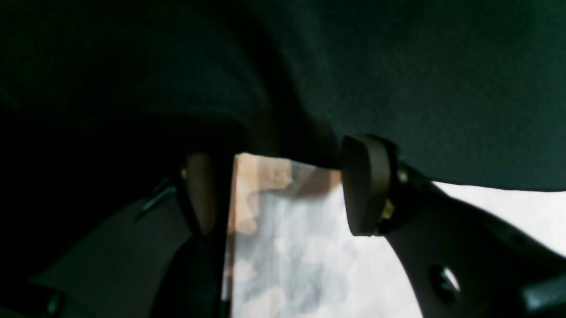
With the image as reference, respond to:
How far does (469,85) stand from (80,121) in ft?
0.639

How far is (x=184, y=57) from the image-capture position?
105mm

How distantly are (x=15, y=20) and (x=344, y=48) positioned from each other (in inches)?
5.48

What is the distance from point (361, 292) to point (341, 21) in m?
0.142

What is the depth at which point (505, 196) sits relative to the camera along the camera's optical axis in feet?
0.495

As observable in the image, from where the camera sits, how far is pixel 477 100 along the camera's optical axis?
13.6cm

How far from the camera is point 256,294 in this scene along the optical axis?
12.1 cm

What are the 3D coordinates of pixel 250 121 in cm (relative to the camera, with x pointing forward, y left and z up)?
(11.5, 1.7, 1.9)

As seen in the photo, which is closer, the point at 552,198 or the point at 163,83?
the point at 163,83

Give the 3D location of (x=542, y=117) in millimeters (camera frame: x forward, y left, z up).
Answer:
(144, -156, 27)

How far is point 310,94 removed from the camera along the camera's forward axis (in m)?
0.116

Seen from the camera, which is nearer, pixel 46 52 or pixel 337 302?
pixel 46 52

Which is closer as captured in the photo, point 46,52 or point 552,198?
point 46,52

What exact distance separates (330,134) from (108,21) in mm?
108

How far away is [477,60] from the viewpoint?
0.430 ft

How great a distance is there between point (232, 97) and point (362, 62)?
0.067 metres

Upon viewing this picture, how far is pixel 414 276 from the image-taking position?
76 millimetres

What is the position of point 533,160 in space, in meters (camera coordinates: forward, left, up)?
(0.149, -0.155, 0.000)

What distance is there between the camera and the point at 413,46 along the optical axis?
0.407ft

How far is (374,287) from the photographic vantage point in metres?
0.133

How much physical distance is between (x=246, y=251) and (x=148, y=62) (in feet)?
0.320
